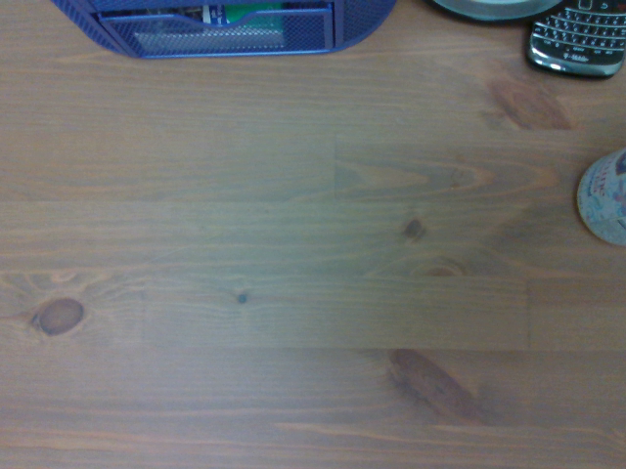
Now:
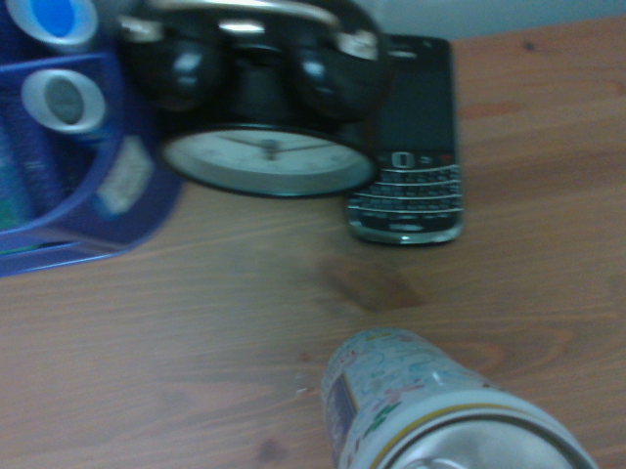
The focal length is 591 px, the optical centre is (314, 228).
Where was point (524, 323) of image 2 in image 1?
out of view
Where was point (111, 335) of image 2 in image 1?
[305, 118]
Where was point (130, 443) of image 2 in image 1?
[309, 203]
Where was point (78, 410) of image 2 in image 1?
[272, 172]
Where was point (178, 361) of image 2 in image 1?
[355, 146]
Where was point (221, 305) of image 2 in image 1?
[396, 107]
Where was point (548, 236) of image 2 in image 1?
out of view
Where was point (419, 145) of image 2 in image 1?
out of view
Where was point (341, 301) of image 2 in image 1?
[497, 119]
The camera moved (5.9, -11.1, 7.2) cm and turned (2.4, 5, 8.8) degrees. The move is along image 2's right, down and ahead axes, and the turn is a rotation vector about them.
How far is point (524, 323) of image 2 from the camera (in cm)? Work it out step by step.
In image 1: out of view, so can't triangulate
Estimated depth ~ 33.8 cm
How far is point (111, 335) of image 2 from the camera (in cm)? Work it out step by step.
In image 1: (305, 118)
Lens distortion: small
Corrected for the turn = (305, 118) rotated by (-2.4, -5, -8.8) degrees = (239, 149)
Shift in y = 149 - 335 = -186 px
Pixels from centre = 149 - 228 = -79 px
Depth = (focal length * move down - pixels from centre * move ahead) / shift = (591 * (-11.1) - (-79) * 7.2) / (-186) = (-6560.1 - (-568.8)) / (-186) = -5991.3 / (-186) = 32.2 cm
